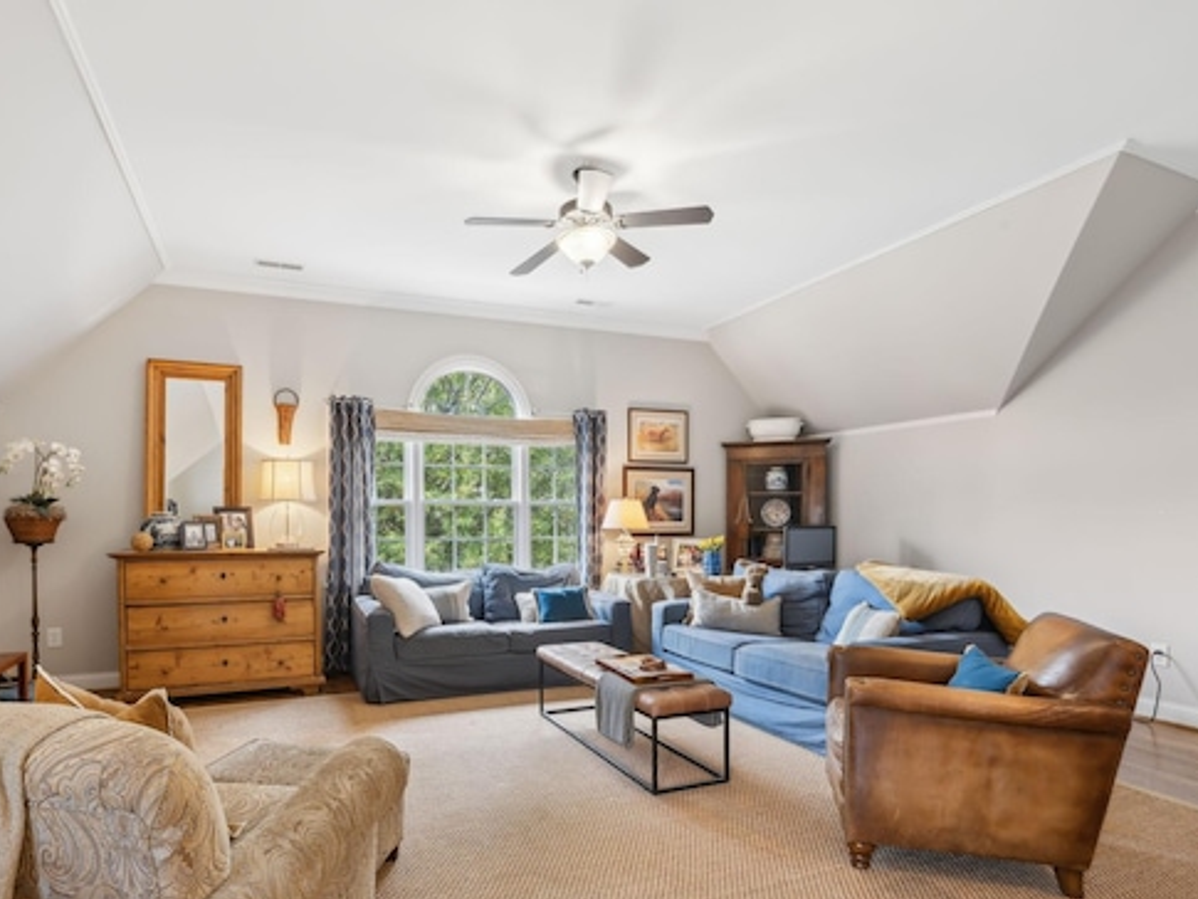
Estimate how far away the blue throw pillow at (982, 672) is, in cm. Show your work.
Opposite edges: (958, 659), (1024, 689)
Physical size ≈ 25.7 cm
Size in pixels = √((1024 - 958)² + (689 - 659)²) = 72 px
Focal length ≈ 730 px
Depth = focal length × physical size / size in pixels = 730 × 25.7 / 72 = 260.6 cm
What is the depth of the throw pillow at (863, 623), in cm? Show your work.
Opposite edges: (838, 630), (901, 620)
Physical size ≈ 34.0 cm
Size in pixels = √((901 - 838)² + (630 - 620)²) = 64 px
Depth = focal length × physical size / size in pixels = 730 × 34.0 / 64 = 387.8 cm
